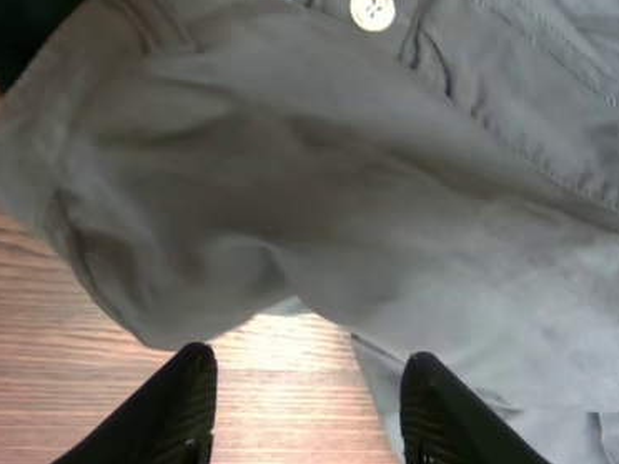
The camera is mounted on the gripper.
<question>Please estimate the fingertips' distance from the pale button. Use a full sentence.</question>
<answer>From the end effector fingertips to the pale button it is 14.2 cm.</answer>
